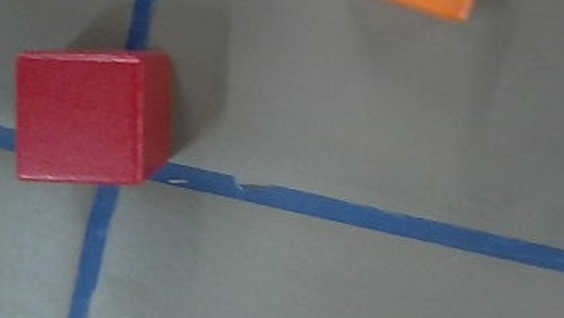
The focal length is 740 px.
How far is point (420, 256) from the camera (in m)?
0.328
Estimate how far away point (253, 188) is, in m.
0.329
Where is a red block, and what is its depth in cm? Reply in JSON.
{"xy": [91, 108], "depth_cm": 27.8}
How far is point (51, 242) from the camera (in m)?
0.333
